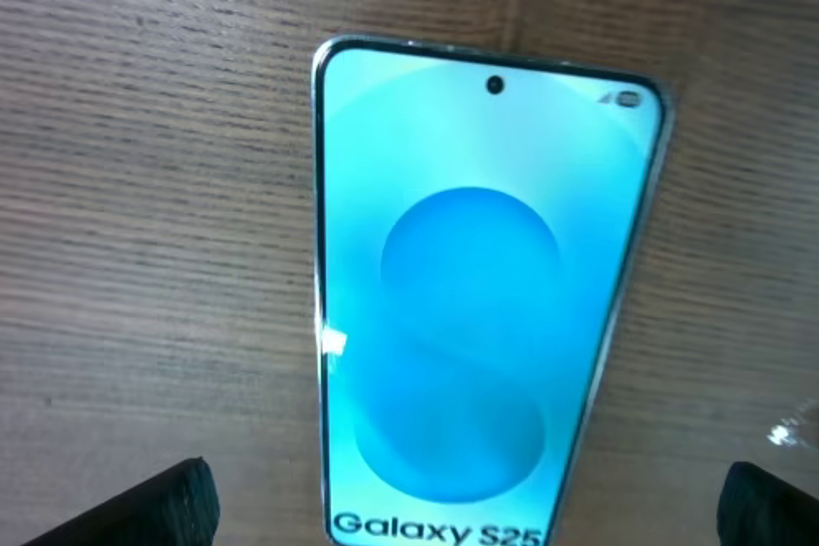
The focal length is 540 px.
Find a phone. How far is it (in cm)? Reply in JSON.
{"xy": [492, 151], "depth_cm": 10.8}
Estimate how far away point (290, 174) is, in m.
0.118
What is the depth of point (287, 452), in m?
0.157
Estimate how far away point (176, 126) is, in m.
0.113
